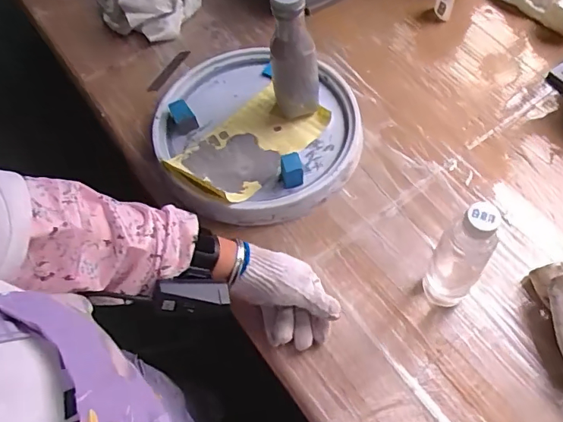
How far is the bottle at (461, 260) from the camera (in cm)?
51.2
